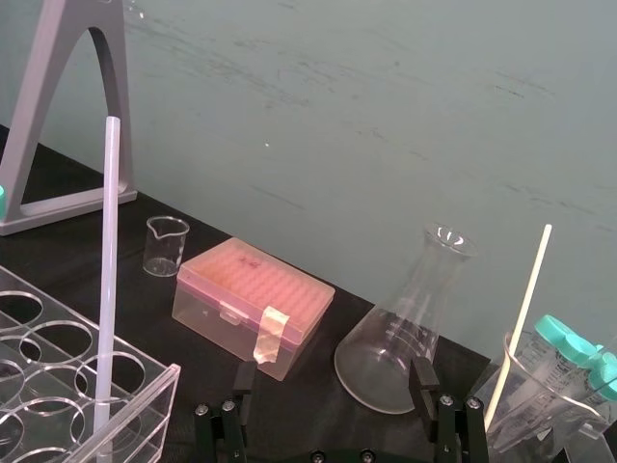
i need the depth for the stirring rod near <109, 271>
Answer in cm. 18.6 cm or so.
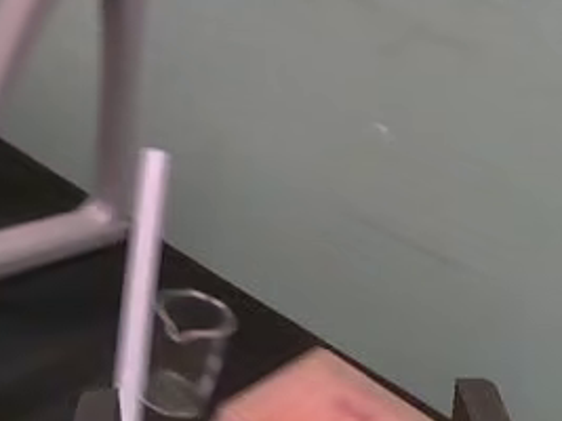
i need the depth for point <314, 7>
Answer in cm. 76.1 cm or so.
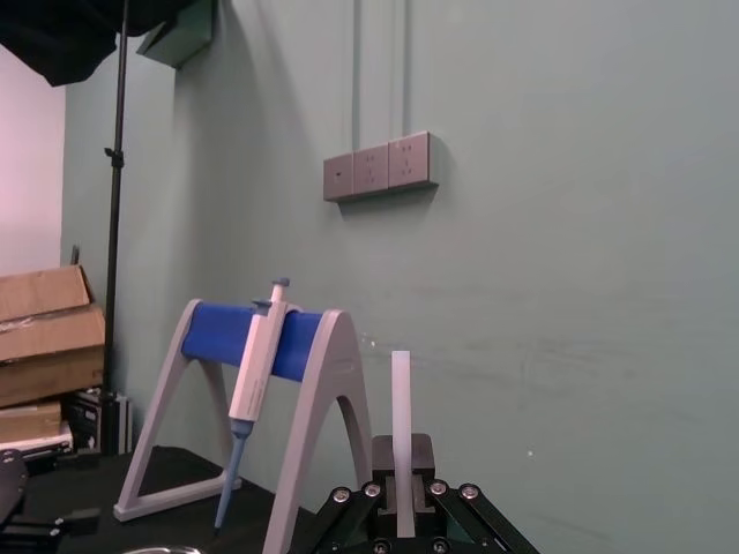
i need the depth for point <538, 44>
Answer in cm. 69.1 cm or so.
